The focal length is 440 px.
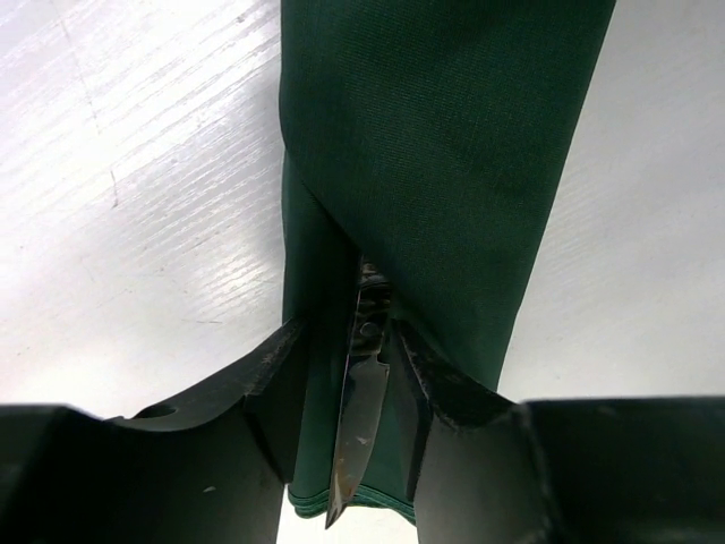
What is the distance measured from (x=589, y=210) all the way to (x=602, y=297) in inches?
1.63

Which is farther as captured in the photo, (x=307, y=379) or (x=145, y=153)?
(x=307, y=379)

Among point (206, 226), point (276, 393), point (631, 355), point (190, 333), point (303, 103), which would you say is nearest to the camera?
point (276, 393)

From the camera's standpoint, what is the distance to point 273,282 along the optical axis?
0.159 m

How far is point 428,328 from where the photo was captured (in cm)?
15.9

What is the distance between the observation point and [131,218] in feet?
0.465

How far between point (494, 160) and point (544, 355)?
0.097 m

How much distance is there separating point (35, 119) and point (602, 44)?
0.525 ft

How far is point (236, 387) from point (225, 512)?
2.3 cm

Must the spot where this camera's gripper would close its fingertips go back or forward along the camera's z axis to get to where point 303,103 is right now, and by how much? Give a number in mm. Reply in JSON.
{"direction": "back", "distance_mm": 27}

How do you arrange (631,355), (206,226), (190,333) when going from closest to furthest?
(206,226) < (190,333) < (631,355)

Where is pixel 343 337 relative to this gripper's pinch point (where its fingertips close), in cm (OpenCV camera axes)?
(-0.2, 0.4, 0.7)

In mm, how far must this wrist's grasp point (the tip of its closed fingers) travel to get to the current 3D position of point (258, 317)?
39

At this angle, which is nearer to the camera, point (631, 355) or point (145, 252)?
point (145, 252)

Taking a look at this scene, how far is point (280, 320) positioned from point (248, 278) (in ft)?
0.071

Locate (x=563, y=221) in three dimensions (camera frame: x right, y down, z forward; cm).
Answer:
(6.9, -2.0, 15.4)

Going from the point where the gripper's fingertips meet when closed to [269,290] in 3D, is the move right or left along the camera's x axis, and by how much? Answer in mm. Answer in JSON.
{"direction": "left", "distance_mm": 29}

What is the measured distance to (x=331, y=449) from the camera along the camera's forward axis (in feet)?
0.592

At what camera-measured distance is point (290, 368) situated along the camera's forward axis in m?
0.120

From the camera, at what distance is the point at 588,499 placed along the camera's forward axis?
3.0cm

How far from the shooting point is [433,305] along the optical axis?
0.154 meters

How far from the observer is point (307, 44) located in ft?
0.376

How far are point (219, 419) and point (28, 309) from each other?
134mm

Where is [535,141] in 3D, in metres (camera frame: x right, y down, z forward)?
(0.050, -0.041, 0.131)

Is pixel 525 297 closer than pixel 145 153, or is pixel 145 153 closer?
pixel 145 153

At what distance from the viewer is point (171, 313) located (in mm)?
163

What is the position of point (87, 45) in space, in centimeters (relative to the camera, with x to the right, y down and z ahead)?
(-7.3, -6.1, 11.5)
